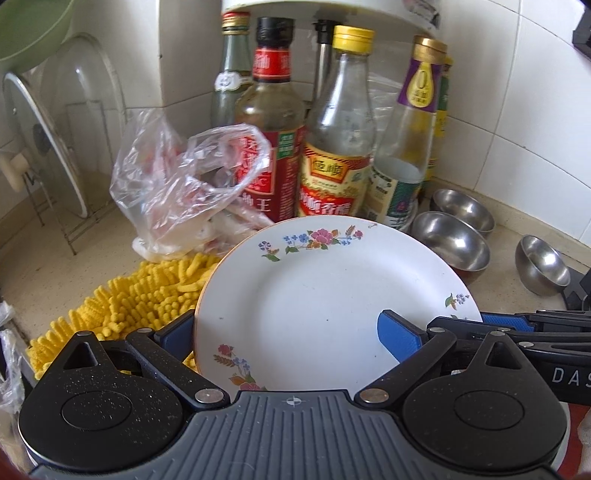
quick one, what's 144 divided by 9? 16
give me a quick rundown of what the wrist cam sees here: A black gripper with blue pads is in front of a white plate with a floral rim, on a kitchen counter against white tiles. Several glass bottles stand behind it, with a clear plastic bag and a yellow shaggy cloth or mitt to the left. Small metal bowls sit on the right and a glass lid is in a rack at far left.
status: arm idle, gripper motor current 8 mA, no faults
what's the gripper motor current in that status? The gripper motor current is 8 mA.
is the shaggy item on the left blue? No, it's yellow.
Please compare pixel [335, 359] and pixel [386, 292] and say which is nearer to the camera. Use a full sentence. In the comparison between pixel [335, 359] and pixel [386, 292], the closer to the camera is pixel [335, 359].
Is the separation between the floral plate near [323, 294] and the camera under 90 millimetres? True or false? false
As seen in the photo, which lies farther from the camera: pixel [330, 305] or pixel [180, 126]? Use a full sentence. Between pixel [330, 305] and pixel [180, 126], the one lying at greater depth is pixel [180, 126].
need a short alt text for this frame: Gripper at a floral plate on a kitchen counter
